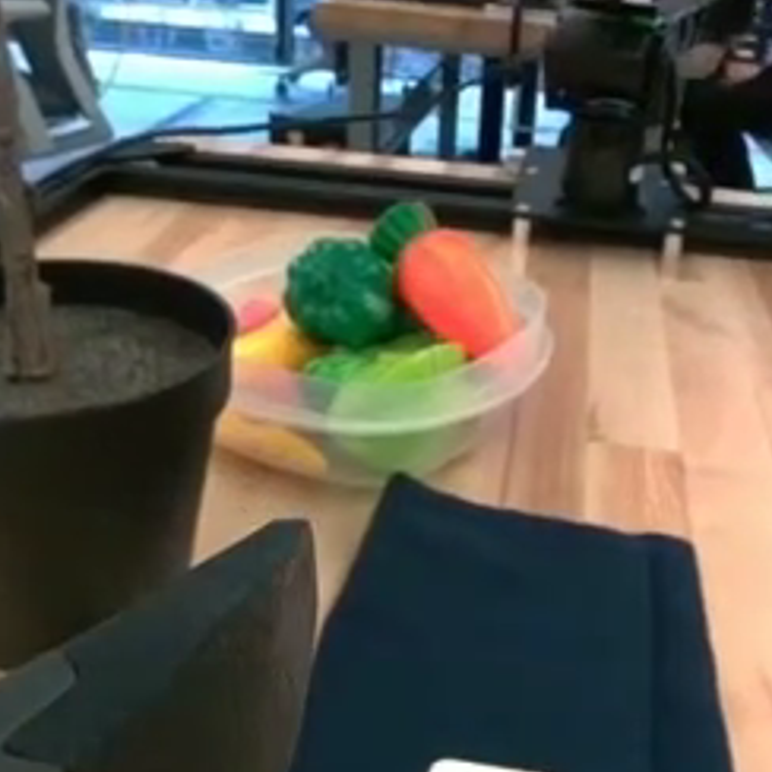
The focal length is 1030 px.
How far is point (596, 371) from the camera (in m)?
0.54
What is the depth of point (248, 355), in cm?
44.7
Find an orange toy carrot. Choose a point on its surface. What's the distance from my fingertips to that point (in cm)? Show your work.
Where the fingertips would meet: at (579, 561), depth ≈ 11.0 cm
Orange toy carrot: at (450, 289), depth ≈ 44.8 cm
Forward = object depth - fingertip depth = 44.8 - 11.0 = 33.8 cm
Right of the fingertips ≈ -2.5 cm
Down from the fingertips ≈ -5.9 cm
Straight-line distance = sqrt(forward^2 + right^2 + down^2) = sqrt(33.8^2 + (-2.5)^2 + (-5.9)^2) = 34.4 cm
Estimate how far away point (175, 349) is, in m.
0.33
